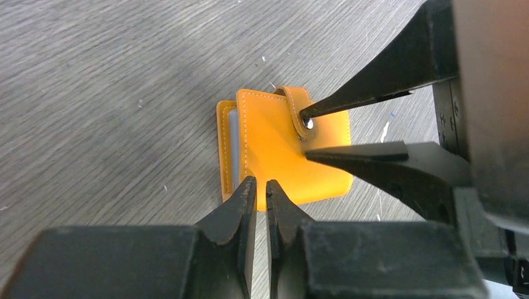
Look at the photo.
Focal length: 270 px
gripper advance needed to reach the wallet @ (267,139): 3 cm
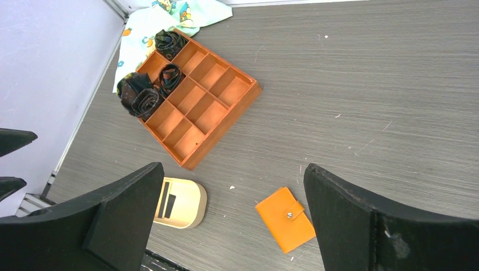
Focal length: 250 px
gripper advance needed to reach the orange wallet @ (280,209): 12 cm
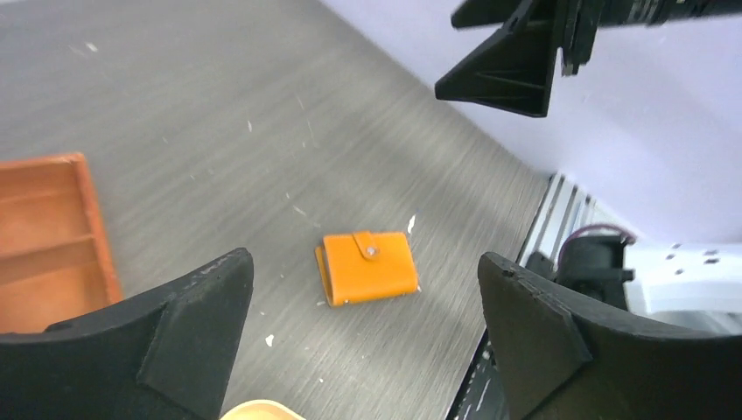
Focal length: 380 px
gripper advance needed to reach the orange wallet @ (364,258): 15 cm
